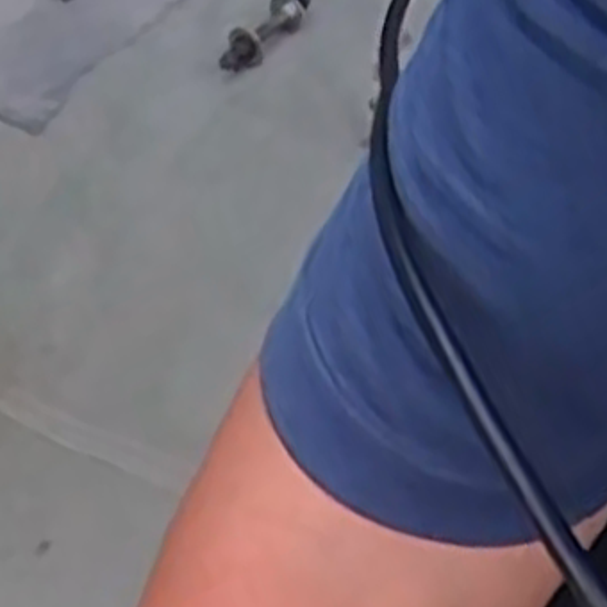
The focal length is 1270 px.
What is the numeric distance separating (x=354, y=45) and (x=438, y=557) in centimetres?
90.5

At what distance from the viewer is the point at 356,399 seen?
26.5 cm

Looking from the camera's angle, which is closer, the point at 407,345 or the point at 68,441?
the point at 407,345

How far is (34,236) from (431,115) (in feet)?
2.742

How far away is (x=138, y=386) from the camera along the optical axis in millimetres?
961

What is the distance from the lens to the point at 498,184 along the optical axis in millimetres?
230

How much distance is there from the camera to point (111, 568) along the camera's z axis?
864 millimetres

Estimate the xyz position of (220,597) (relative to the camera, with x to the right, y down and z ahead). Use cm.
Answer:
(-1.8, 6.2, 27.3)

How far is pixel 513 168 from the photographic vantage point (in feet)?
0.744

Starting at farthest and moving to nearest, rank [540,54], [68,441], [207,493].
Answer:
1. [68,441]
2. [207,493]
3. [540,54]

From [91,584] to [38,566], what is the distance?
1.54 inches

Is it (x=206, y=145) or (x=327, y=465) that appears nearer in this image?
(x=327, y=465)

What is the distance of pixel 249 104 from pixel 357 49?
113mm

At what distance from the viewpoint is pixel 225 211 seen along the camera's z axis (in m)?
1.067

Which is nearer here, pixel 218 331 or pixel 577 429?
pixel 577 429

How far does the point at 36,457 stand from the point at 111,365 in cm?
9.9

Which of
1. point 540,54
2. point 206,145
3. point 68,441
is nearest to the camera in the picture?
point 540,54

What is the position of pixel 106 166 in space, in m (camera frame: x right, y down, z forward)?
(-0.172, -0.119, 1.093)

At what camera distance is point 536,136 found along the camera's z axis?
223 millimetres

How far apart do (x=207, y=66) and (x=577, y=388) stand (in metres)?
0.934

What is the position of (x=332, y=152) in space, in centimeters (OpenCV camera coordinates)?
(2.6, -13.2, 110.0)

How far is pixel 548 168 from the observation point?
0.223 metres

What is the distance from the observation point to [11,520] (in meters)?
0.880
